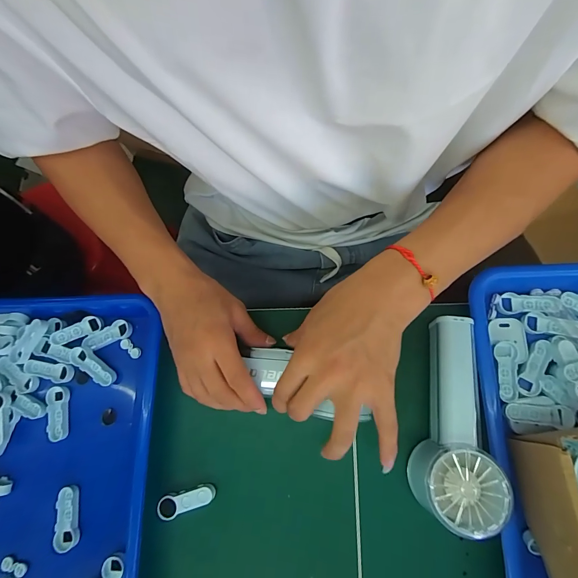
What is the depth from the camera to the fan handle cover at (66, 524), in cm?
30.0
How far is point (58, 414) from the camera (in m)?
0.321
